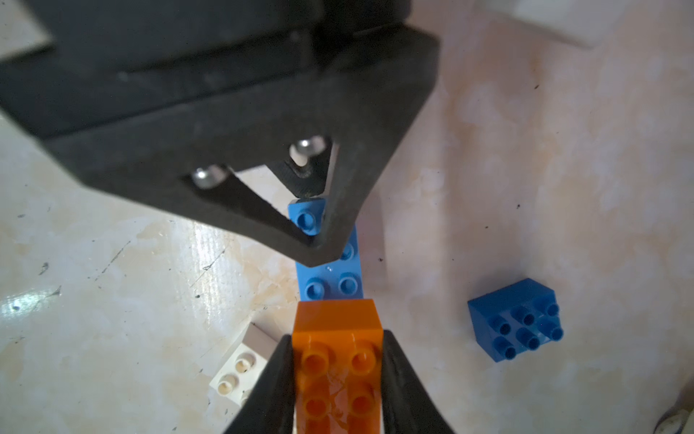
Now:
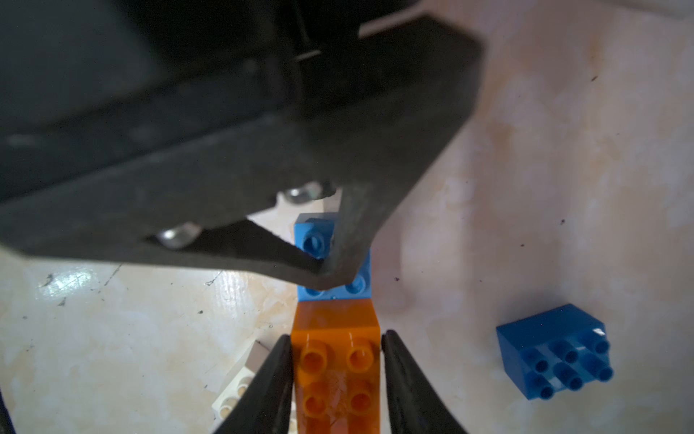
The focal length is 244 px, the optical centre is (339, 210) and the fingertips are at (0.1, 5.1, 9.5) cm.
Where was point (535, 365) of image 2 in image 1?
[500, 329]
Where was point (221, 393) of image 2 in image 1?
[217, 374]
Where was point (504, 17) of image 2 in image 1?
[464, 35]
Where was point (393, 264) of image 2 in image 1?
[377, 246]
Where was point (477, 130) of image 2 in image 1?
[446, 127]
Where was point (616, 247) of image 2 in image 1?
[562, 227]
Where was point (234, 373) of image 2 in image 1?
[229, 354]
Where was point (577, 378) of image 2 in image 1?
[534, 338]
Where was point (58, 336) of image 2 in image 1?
[51, 325]
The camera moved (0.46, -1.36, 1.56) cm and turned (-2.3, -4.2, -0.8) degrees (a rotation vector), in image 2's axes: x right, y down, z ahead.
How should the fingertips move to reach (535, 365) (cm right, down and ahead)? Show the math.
In image 1: (500, 329)
Lens distortion: small
With the camera's turn undone = (500, 329) rotated by (2.3, 4.2, 0.8) degrees = (522, 325)
Parallax in y = 325 - 365 = -40 px
Pixels from centre = 325 - 210 = 115 px
Depth = (focal length * move down - pixels from centre * move ahead) / parallax = (244 * (-1.36) - 115 * 1.56) / (-40) = (-331.84 - 179.4) / (-40) = -511.24 / (-40) = 12.8 cm
Right of the camera ~ 10.4 cm
Down from the camera ~ 7.6 cm
From the fingertips = (right, down, depth) - fingertips = (10.4, 7.6, 12.8) - (0.1, 5.1, 9.5) = (10.3, 2.5, 3.3) cm
If I closed now, would that point be between the fingertips? no
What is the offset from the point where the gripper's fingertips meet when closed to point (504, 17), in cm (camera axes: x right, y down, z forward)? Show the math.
In image 1: (464, 35)
Lens distortion: small
With the camera's turn undone = (464, 35) rotated by (2.3, 4.2, 0.8) degrees = (495, 14)
Parallax in x = 495 - 504 = -9 px, too small to triangulate
Depth by eye ~ 12.3 cm
Right of the camera ~ 8.4 cm
Down from the camera ~ -9.1 cm
From the fingertips = (right, down, depth) - fingertips = (8.4, -9.1, 12.3) - (0.1, 5.1, 9.5) = (8.3, -14.2, 2.8) cm
If I closed now, would that point be between the fingertips? no
